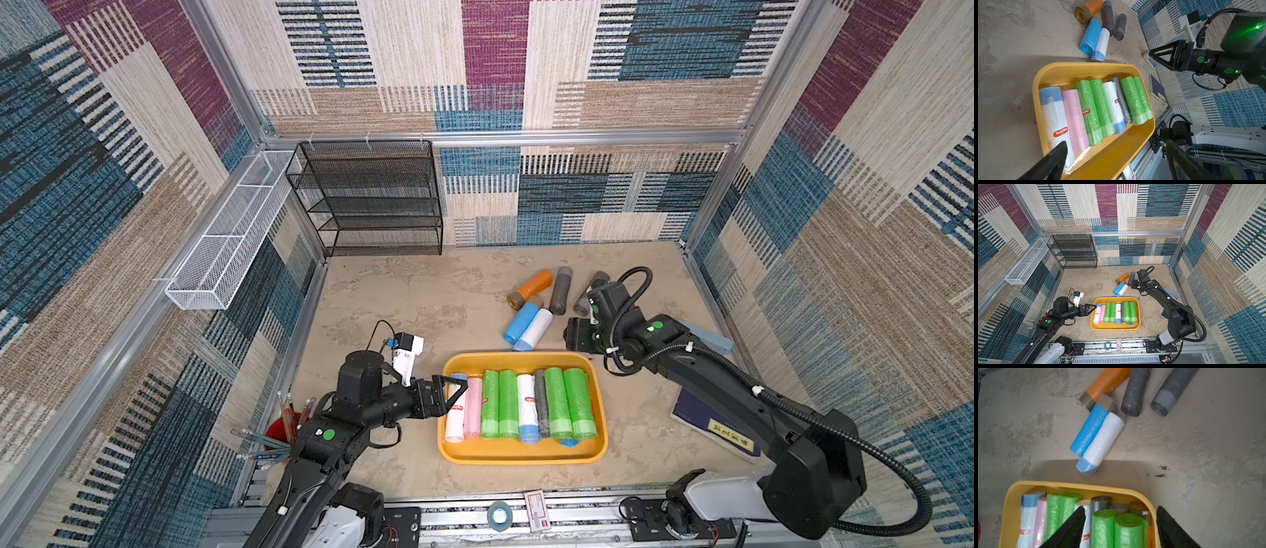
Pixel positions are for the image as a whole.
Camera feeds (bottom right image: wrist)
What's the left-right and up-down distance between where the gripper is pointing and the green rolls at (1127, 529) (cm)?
right by 1.1 / down by 7.4

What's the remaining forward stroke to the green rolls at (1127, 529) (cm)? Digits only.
3.0

